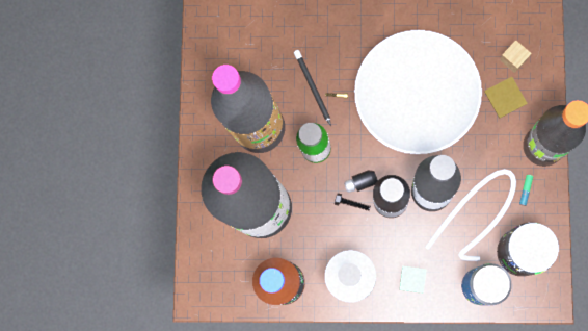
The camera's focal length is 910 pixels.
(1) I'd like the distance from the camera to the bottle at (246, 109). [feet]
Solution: 3.7ft
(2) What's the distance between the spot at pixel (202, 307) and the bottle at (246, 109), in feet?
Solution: 1.1ft
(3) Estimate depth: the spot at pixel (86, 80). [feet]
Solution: 7.1ft
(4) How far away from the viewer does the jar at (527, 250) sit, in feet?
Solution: 3.8ft
